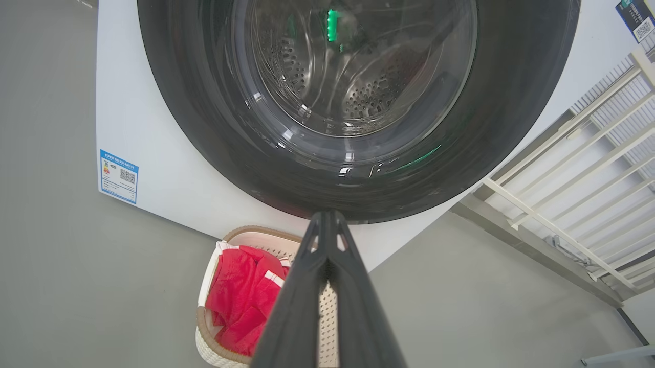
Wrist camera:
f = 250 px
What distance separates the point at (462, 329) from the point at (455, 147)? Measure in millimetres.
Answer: 741 mm
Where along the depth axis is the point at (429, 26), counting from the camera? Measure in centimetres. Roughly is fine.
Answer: 33 cm
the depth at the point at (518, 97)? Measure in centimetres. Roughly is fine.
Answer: 30 cm
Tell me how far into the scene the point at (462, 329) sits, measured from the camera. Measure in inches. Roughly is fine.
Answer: 32 in
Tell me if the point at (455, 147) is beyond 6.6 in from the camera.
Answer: yes
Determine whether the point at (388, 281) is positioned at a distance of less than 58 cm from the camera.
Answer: no
